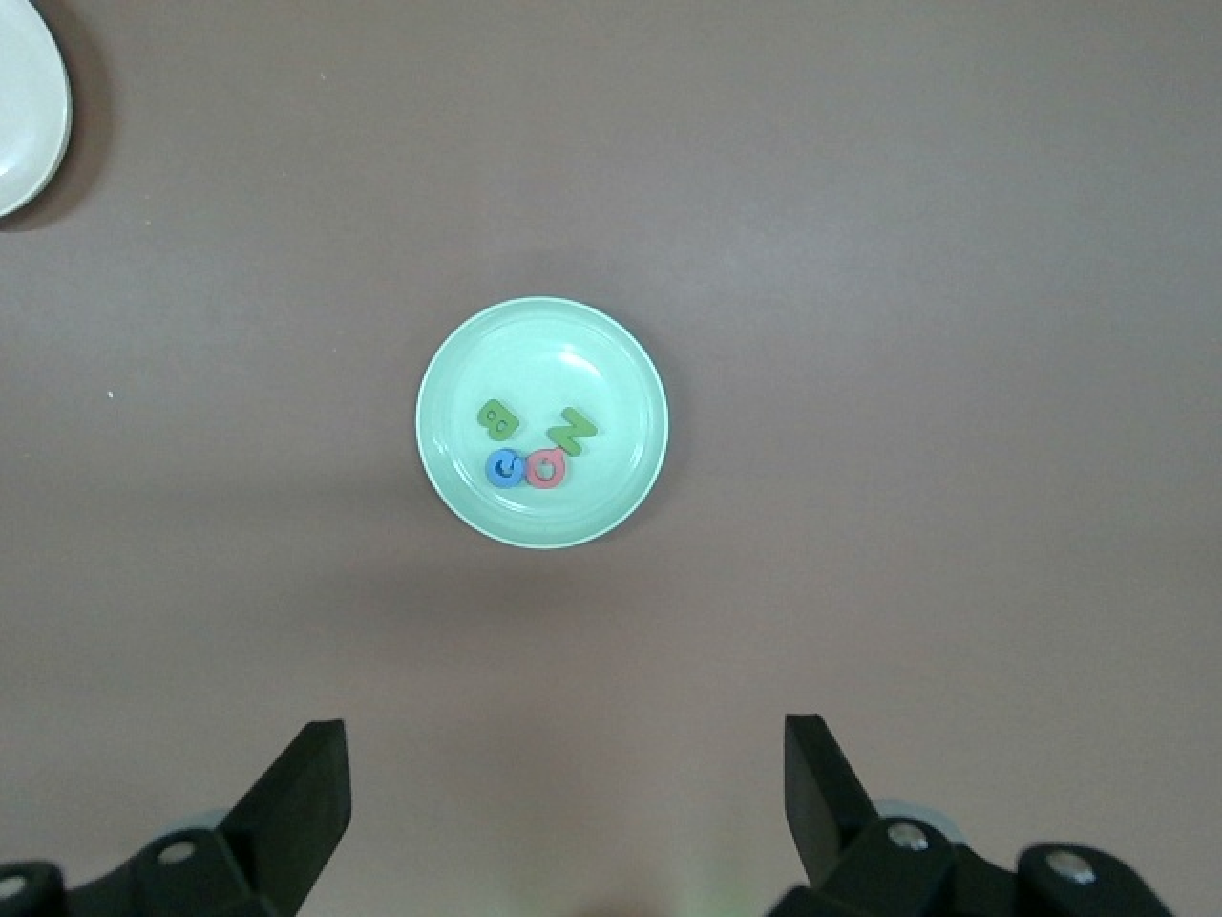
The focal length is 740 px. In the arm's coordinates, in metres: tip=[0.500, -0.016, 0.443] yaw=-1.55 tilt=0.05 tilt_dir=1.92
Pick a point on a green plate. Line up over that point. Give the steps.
Green plate: at (541, 409)
Spot straight below the gripper: (623, 463)
Offset right in the image ≈ -0.065 m
Offset up in the image ≈ 0.043 m
Image right, in the arm's axes = (cos(yaw), sin(yaw)) = (cos(-1.55), sin(-1.55)) = (0.021, -1.000)
Image up, in the arm's axes = (-sin(yaw), cos(yaw)) = (1.000, 0.021)
Move = offset right × image right + offset up × image up = -0.065 × (0.021, -1.000) + 0.043 × (1.000, 0.021) = (0.042, 0.066) m
Target = tip + move = (0.500, -0.016) + (0.042, 0.066) = (0.542, 0.050) m
Length of the move = √(0.042² + 0.066²) = 0.078 m
Lined up before moving (within 0.02 m)? 0.078 ≥ 0.02, so no
